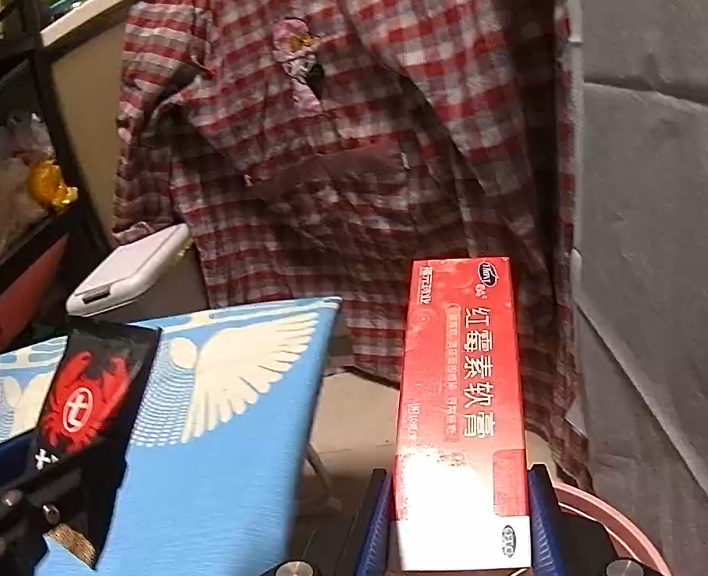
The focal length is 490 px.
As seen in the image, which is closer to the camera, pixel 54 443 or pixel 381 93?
pixel 54 443

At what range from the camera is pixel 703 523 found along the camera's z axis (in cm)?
18.5

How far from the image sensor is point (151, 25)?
2.316 feet

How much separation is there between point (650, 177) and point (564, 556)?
0.771 ft

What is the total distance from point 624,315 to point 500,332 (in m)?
0.210

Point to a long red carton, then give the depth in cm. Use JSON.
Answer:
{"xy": [463, 402], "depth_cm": 12.3}

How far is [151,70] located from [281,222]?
1.201 ft

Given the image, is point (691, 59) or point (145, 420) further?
point (145, 420)

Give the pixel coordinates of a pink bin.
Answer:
(624, 544)

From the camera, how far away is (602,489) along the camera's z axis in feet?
1.103

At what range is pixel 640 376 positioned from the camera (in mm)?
271

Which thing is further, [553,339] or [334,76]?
[334,76]

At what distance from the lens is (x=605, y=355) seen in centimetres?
33.1

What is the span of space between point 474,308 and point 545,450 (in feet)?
1.959

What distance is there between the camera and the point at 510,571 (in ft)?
0.301

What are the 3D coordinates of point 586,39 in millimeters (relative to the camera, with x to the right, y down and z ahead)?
(155, -190, 293)

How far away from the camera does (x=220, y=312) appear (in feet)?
1.749

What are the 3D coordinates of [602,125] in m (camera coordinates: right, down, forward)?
(0.164, -0.120, 0.292)

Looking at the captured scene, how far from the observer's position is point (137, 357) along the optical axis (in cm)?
15.5
